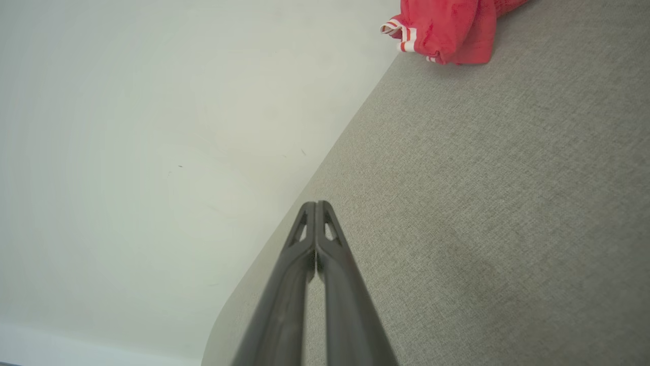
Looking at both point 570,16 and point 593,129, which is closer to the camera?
point 593,129

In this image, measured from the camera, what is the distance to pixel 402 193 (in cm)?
24.2

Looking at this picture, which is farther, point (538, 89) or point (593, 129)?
point (538, 89)

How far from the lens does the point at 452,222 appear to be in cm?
18.1

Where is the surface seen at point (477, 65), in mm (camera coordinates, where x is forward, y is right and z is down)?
(235, 147, -110)

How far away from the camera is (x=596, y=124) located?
0.13 meters

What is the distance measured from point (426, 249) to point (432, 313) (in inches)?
1.77

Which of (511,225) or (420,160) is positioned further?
(420,160)

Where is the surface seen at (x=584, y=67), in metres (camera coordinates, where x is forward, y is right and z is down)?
(0.151, 0.167, -0.073)

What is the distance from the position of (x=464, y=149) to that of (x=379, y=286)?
134 mm

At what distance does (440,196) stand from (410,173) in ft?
0.16

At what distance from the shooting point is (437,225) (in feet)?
0.63

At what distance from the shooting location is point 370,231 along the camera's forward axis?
0.830 ft

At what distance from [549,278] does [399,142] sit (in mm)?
189

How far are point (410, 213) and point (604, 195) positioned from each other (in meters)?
0.12

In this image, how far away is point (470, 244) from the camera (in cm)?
16.3

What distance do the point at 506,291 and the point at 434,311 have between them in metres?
0.05

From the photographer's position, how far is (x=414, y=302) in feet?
0.58

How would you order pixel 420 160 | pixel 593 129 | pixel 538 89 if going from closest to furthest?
pixel 593 129 → pixel 538 89 → pixel 420 160

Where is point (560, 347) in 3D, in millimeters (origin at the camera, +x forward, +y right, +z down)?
(108, 108, 76)

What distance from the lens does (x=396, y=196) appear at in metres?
0.25

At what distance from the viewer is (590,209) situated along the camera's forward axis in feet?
0.39

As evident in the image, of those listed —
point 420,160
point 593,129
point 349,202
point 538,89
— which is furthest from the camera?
point 349,202
